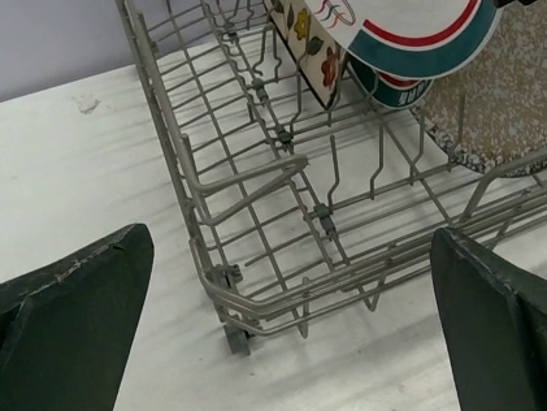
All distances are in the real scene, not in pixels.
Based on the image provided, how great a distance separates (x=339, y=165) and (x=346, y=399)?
9.44 inches

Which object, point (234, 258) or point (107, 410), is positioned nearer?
point (107, 410)

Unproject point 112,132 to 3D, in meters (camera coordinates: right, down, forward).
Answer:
(-0.187, -0.086, 0.605)

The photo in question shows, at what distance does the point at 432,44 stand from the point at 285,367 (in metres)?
0.290

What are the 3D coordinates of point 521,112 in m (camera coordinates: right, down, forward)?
(0.214, -0.080, 0.421)

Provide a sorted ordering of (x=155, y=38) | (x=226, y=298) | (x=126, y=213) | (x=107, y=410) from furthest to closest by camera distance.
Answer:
(x=155, y=38)
(x=126, y=213)
(x=226, y=298)
(x=107, y=410)

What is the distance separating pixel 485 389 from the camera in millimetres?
103

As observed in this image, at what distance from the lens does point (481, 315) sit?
0.341 feet

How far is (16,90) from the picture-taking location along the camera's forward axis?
64.7 cm

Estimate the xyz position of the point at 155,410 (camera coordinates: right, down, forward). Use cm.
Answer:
(-9.7, 16.9, 43.6)

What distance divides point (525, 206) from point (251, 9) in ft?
1.483

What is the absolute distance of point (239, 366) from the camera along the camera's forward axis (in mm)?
450

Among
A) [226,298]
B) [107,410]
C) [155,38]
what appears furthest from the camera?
[155,38]

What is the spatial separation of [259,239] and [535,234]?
279 millimetres

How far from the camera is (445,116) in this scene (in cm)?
51.6

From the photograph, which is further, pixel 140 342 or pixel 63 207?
pixel 63 207

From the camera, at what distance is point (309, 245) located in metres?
0.505

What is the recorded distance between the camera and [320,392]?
43.3 centimetres

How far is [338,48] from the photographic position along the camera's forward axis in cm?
50.4

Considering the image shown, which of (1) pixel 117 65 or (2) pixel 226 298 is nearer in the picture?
(2) pixel 226 298

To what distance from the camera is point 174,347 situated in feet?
1.519

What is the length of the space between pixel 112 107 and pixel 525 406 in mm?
612

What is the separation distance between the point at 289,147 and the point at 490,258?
432mm
